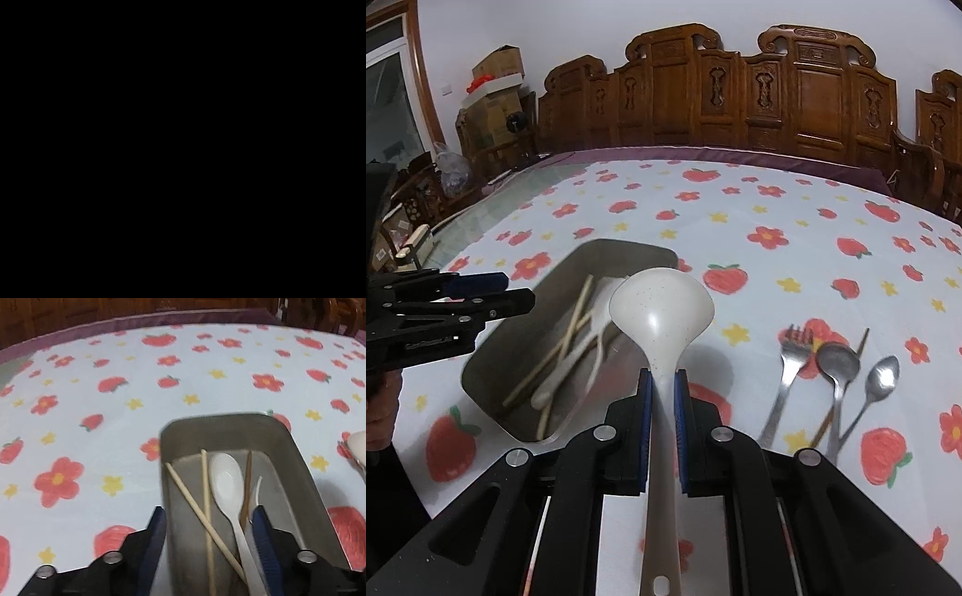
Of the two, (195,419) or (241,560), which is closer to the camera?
(241,560)

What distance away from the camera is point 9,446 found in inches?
11.69

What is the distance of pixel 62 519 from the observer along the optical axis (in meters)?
0.215

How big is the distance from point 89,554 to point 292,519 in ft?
0.642

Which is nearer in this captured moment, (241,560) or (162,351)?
(241,560)

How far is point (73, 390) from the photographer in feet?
1.248

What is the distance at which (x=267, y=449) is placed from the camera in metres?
0.250

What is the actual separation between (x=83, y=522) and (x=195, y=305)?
1176 mm

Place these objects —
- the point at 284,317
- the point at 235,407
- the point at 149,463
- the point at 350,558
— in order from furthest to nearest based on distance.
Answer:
1. the point at 284,317
2. the point at 235,407
3. the point at 149,463
4. the point at 350,558

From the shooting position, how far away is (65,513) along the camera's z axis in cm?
22.0

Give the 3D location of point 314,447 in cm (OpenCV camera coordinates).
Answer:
(16.3, 0.0, 26.3)

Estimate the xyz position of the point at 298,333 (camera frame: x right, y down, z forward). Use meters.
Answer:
(0.318, -0.327, 0.555)

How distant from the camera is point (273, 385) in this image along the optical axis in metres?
0.359

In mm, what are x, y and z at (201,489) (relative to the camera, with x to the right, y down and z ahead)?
(18, 42, 232)

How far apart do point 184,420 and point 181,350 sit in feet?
0.952

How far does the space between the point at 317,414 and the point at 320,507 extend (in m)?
0.204

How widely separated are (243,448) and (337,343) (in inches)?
21.63

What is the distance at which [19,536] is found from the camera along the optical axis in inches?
7.87

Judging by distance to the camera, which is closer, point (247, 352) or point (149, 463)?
point (149, 463)

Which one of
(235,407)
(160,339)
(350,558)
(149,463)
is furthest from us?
(160,339)

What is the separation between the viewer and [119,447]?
27.9cm

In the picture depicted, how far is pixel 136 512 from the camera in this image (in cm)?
22.0

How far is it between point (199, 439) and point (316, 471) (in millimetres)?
142
